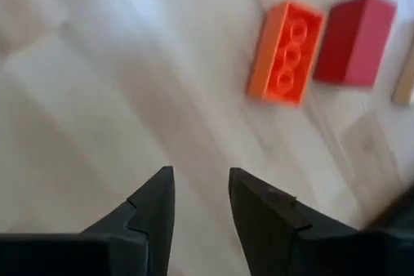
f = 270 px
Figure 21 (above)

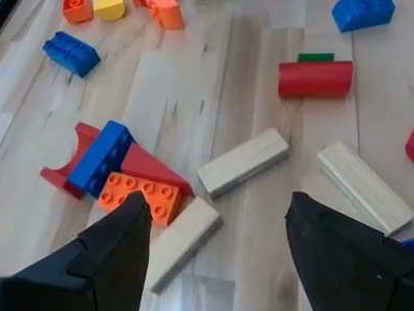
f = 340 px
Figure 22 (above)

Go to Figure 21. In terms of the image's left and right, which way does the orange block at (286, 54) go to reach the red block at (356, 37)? Right
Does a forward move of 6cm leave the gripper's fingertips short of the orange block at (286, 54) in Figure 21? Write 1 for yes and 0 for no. 1
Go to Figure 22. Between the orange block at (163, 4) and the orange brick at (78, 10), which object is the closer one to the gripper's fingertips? The orange block
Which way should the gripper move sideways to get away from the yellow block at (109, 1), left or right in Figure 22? Right
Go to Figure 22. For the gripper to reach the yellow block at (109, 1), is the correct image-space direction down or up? Up
